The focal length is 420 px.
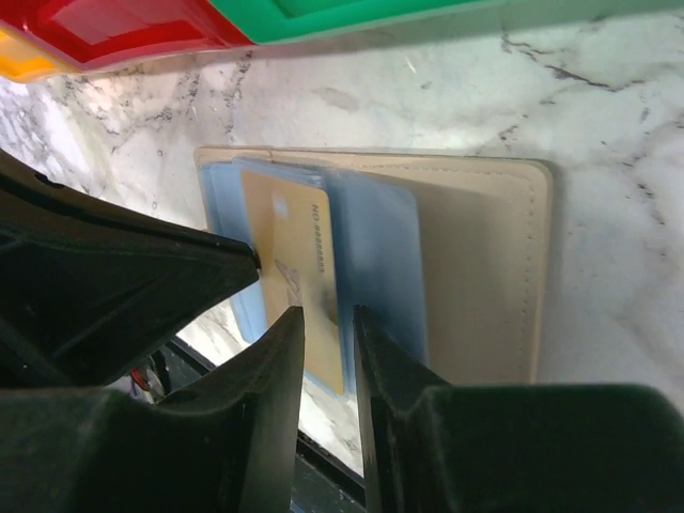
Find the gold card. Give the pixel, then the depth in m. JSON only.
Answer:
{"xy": [289, 246], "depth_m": 0.162}

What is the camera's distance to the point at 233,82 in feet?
0.531

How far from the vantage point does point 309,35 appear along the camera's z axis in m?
0.087

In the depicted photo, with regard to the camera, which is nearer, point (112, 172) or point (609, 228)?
point (609, 228)

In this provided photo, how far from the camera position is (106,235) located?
140 millimetres

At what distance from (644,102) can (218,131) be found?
0.154 metres

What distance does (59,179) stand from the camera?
0.389 metres

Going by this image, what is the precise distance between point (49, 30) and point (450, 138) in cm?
14.7

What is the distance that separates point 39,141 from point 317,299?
1.234ft

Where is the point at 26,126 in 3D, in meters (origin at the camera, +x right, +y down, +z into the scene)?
(-0.304, -0.126, 0.395)

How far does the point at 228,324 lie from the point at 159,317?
9.1cm

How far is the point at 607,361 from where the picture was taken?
104mm

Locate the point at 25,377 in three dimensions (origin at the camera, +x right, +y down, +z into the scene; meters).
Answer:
(-0.104, 0.039, 0.135)

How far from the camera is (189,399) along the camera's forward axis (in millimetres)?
69

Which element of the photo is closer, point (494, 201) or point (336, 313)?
point (494, 201)

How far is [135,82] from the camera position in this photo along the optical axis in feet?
0.708

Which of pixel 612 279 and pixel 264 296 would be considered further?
pixel 264 296

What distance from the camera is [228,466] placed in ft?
0.184
